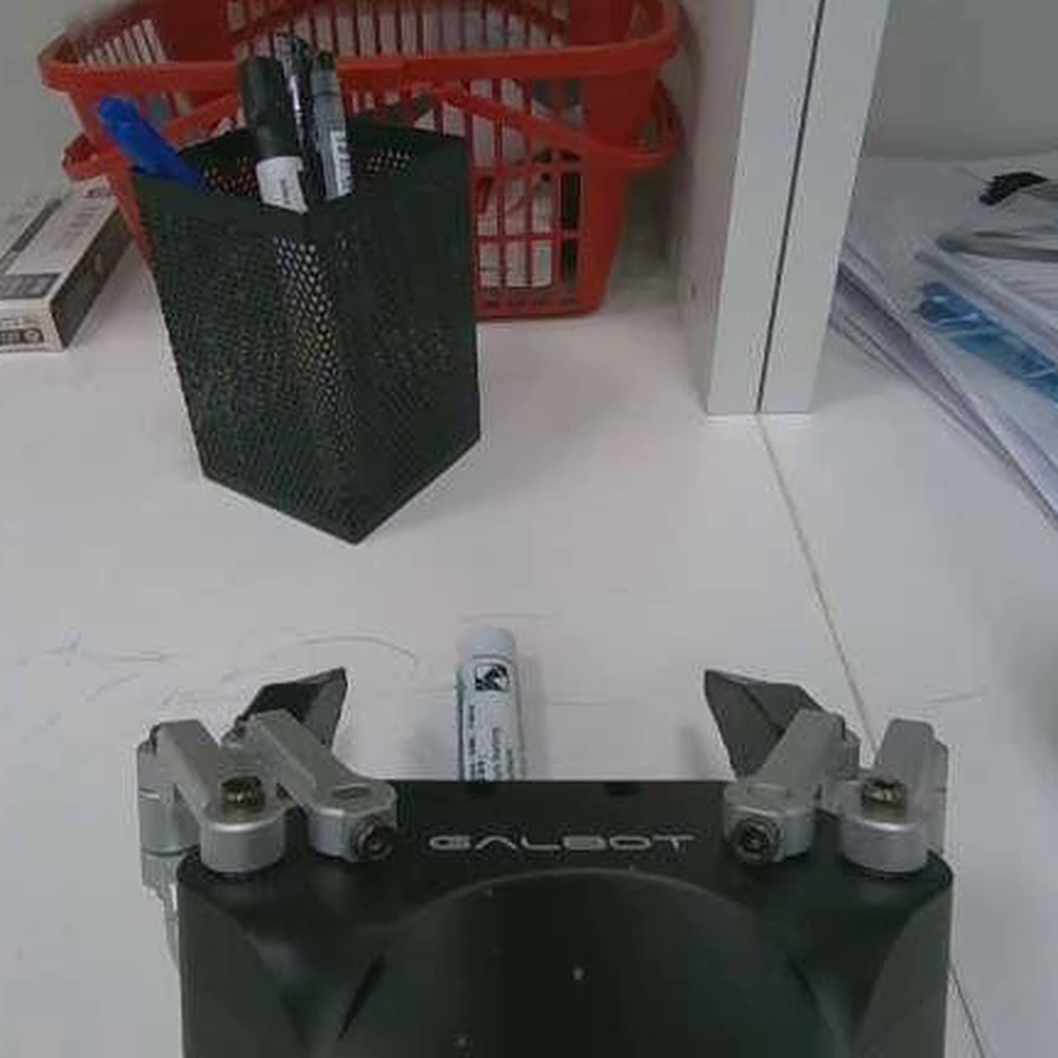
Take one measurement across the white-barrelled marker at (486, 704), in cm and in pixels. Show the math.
True span: about 1.5 cm
Opposite edges: (457, 706), (520, 702)
Apparent span = sqrt((520 - 457)^2 + (706 - 702)^2) = 63 px
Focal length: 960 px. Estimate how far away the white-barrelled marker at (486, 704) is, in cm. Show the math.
Depth = focal length * true span / apparent span = 960 * 1.5 / 63 = 22.9 cm
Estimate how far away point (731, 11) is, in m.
0.300
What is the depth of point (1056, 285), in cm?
33.2
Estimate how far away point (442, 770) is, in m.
0.232
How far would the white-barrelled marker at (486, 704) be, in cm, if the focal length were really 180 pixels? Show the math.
Depth = focal length * true span / apparent span = 180 * 1.5 / 63 = 4.3 cm
